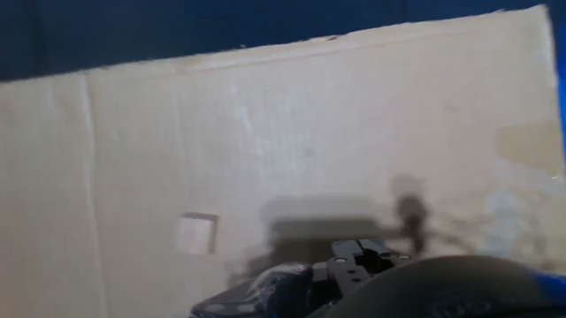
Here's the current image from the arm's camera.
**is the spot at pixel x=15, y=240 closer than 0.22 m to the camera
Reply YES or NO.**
NO

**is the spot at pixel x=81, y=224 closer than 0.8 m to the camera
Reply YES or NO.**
YES

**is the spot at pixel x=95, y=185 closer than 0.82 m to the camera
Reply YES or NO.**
YES

